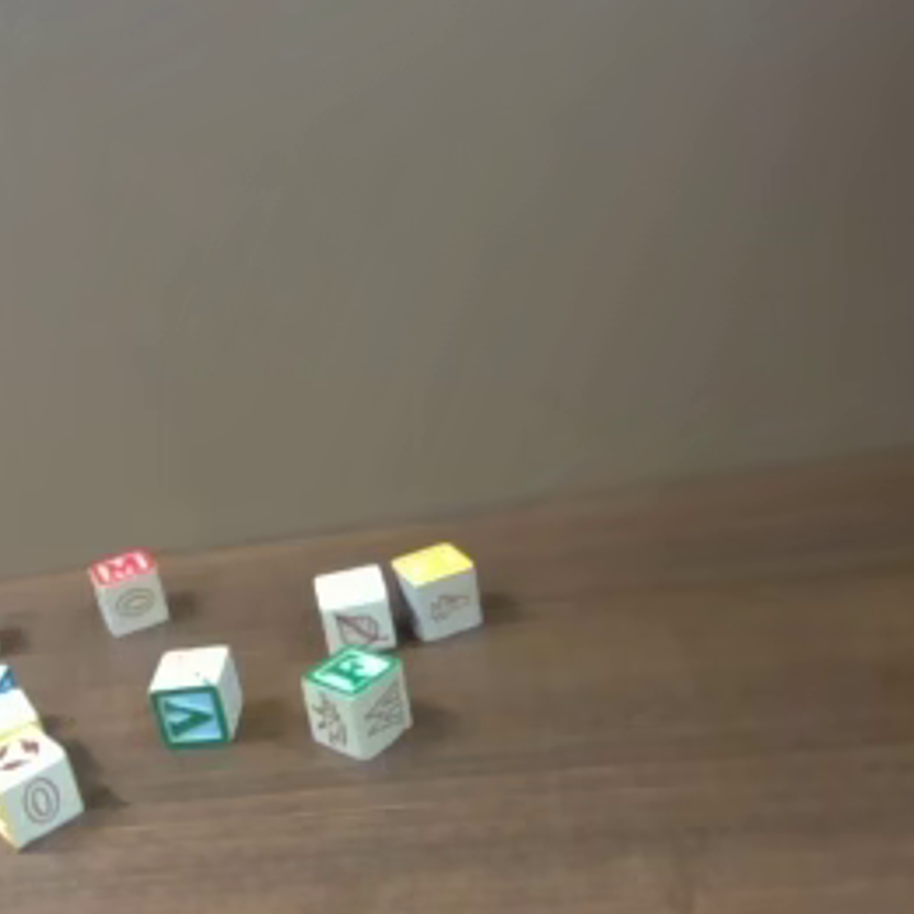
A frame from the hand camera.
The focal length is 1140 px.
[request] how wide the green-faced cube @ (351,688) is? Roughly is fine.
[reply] 4 cm
